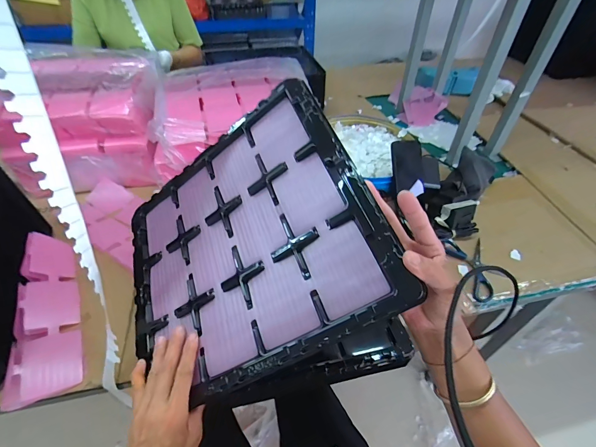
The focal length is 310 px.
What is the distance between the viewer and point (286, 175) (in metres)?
0.407

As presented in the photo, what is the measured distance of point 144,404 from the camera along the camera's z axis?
0.343 m

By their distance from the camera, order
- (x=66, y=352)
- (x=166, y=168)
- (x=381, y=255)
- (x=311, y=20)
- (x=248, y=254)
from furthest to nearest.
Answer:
(x=311, y=20) → (x=166, y=168) → (x=66, y=352) → (x=248, y=254) → (x=381, y=255)

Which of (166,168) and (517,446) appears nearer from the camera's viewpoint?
(517,446)

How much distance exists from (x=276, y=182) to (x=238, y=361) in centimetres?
22.4

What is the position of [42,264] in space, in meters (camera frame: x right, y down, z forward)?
(-0.457, 0.074, 0.555)

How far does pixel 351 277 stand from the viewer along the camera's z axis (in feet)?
1.095

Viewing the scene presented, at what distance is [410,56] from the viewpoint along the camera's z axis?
97.8 cm

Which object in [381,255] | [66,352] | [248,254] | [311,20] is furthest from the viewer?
[311,20]

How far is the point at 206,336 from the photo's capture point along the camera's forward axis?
1.284 ft

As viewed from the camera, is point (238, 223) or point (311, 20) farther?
point (311, 20)

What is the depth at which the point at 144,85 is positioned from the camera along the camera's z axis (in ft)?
2.320

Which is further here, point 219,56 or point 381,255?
point 219,56

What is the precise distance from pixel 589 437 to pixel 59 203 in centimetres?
179.4

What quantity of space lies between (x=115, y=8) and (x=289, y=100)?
1177 millimetres

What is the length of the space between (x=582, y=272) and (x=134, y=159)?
101.0cm

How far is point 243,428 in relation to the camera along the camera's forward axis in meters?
1.075

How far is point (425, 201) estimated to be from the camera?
704 mm

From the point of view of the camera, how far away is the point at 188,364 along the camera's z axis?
0.370m

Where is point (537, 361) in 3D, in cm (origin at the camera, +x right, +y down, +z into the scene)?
(92.4, 53.4, 120.0)

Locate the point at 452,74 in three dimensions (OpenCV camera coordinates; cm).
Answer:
(54.4, -52.6, 109.7)

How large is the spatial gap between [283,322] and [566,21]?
854mm

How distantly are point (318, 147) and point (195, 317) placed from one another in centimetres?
27.2
